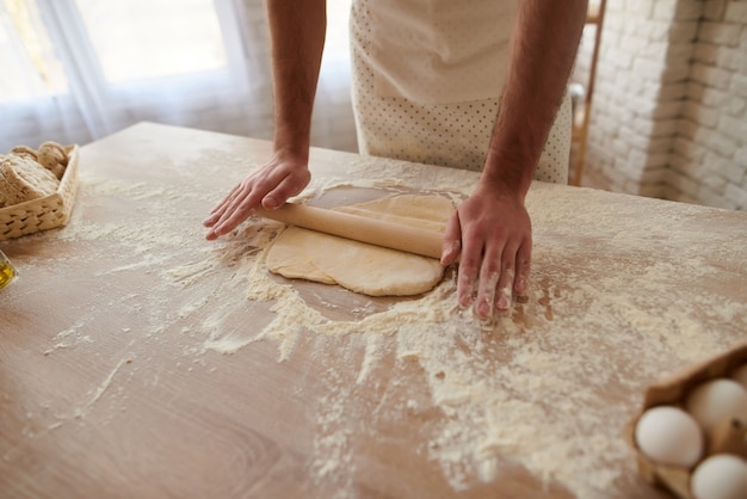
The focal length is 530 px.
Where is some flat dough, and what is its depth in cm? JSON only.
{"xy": [363, 254], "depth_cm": 69.0}
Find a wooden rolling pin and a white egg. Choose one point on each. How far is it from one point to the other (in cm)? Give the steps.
Wooden rolling pin: at (359, 229), depth ≈ 70.5 cm
White egg: at (670, 436), depth ≈ 38.1 cm
Difference in the image plane ≈ 28.2 cm
Depth difference = 70.5 − 38.1 = 32.4 cm
Total distance = √(difference in the image plane² + depth difference²) = √(28.2² + 32.4²) = 43.0 cm
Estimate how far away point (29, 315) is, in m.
0.640
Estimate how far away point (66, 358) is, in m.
0.570
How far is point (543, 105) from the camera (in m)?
0.666
